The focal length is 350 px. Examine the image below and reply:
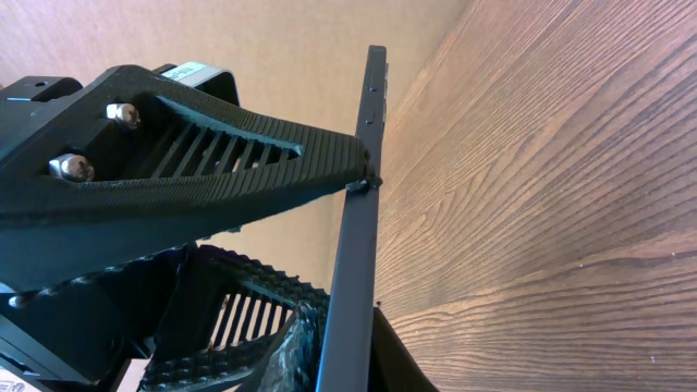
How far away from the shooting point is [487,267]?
33.4 cm

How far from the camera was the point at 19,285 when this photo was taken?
7.0 cm

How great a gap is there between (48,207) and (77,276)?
1.6 centimetres

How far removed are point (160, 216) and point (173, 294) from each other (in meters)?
0.094

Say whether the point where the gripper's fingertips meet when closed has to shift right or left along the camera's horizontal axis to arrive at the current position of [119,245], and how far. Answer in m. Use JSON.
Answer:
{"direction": "left", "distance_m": 0.044}

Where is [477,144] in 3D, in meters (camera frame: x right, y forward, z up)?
(0.145, 0.387, 0.055)

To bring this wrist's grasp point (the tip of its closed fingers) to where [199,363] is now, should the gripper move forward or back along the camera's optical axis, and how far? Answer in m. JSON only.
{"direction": "forward", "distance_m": 0.031}

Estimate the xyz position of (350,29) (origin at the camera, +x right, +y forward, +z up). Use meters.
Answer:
(0.007, 0.522, 0.244)

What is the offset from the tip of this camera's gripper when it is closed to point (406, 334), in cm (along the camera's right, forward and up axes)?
(7.9, 35.9, -14.6)

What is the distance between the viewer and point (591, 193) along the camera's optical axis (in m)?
0.246

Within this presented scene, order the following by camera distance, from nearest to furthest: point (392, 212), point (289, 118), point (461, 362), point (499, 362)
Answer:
1. point (499, 362)
2. point (461, 362)
3. point (392, 212)
4. point (289, 118)

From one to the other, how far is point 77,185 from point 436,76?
50.9 cm

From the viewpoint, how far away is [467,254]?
1.197ft

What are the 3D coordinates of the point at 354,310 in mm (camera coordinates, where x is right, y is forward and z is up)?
(2, 64, -21)

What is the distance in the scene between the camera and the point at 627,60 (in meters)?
0.239

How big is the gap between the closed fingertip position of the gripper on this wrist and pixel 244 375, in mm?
52

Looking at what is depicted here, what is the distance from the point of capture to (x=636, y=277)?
208mm

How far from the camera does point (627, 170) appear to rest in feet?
0.738

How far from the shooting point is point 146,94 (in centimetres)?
9.3

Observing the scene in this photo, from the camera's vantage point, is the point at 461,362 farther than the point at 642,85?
Yes

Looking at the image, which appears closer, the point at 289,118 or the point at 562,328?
the point at 562,328

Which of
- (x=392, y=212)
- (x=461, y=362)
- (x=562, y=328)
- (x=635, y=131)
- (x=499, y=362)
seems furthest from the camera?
(x=392, y=212)

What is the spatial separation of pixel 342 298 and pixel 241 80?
0.631 m

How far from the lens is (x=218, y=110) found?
93 mm

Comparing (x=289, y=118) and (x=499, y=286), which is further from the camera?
(x=289, y=118)

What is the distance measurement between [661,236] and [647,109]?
0.081 metres

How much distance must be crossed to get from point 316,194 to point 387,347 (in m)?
0.035
